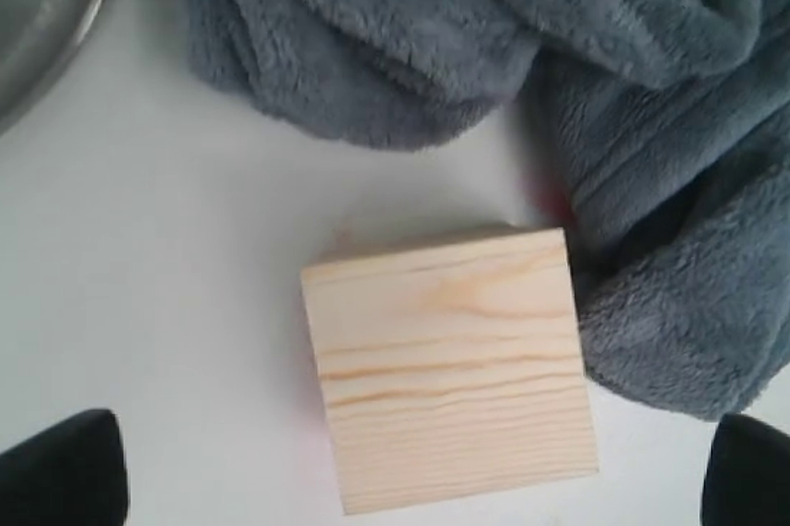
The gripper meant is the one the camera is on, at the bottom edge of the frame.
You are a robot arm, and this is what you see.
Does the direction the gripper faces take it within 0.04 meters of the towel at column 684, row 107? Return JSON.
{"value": false}
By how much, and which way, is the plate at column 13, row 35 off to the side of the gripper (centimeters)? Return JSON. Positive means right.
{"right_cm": -14.7}
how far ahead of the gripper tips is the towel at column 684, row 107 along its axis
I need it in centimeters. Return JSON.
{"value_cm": 13.3}
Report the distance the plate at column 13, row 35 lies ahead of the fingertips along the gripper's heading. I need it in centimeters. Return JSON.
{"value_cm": 18.7}
